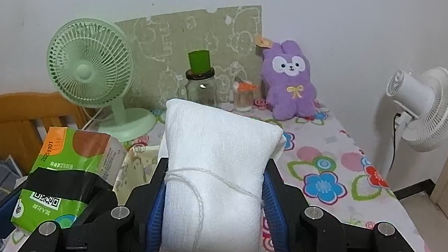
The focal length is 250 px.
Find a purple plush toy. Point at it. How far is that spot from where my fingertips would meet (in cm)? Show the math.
Where the fingertips would meet: pixel (219, 171), depth ≈ 12.9 cm
Purple plush toy: pixel (286, 69), depth ≈ 61.7 cm
Ahead = object depth - fingertip depth = 61.7 - 12.9 = 48.8 cm
Right of the fingertips ≈ 17.8 cm
Down from the fingertips ≈ -12.2 cm
Total distance = √(ahead² + right² + down²) = √(48.8² + 17.8² + (-12.2)²) = 53.4 cm
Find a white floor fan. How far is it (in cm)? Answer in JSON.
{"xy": [421, 133], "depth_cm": 56.5}
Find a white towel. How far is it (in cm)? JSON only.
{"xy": [224, 144], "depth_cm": 11.3}
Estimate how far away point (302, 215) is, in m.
0.072
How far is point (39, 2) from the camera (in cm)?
60.0
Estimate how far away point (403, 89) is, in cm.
57.7
